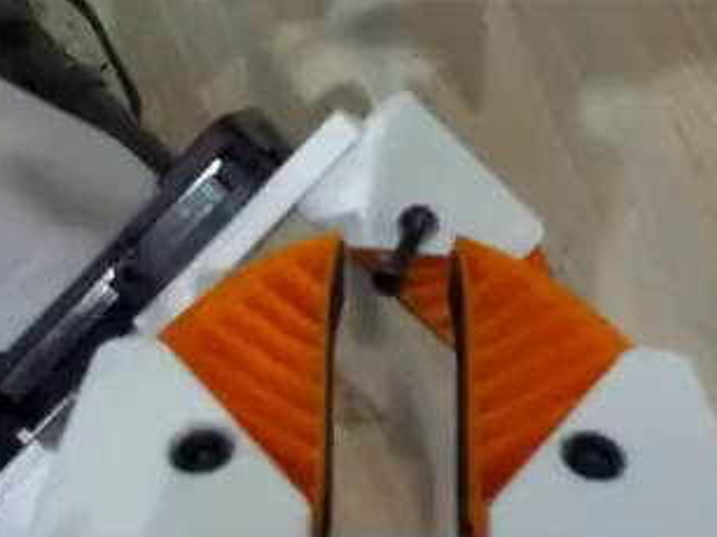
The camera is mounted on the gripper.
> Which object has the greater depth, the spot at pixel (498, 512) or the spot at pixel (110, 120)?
The spot at pixel (110, 120)
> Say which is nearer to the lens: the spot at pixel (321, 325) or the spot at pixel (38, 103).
The spot at pixel (321, 325)
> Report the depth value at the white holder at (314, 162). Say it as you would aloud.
Twenty centimetres
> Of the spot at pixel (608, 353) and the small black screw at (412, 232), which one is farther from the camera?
The small black screw at (412, 232)
